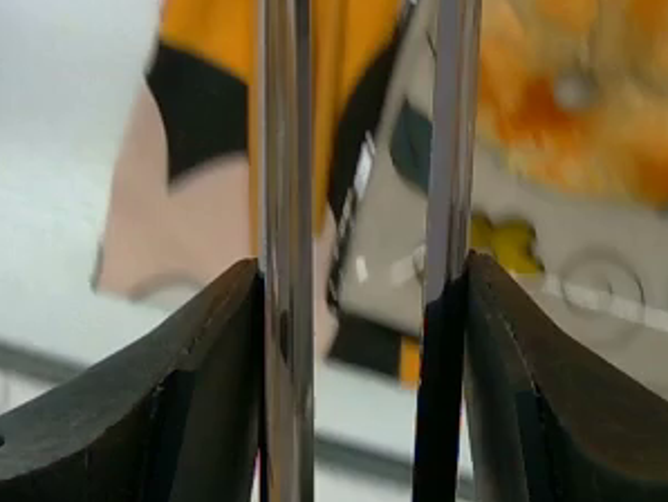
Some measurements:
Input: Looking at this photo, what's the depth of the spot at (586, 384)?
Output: Close to 9.1cm.
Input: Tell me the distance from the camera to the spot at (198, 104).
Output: 36.0cm from the camera.
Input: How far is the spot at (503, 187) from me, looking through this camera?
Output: Depth: 34.1cm.
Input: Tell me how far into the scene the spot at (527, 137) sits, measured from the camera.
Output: The spot at (527, 137) sits about 31.9cm away.
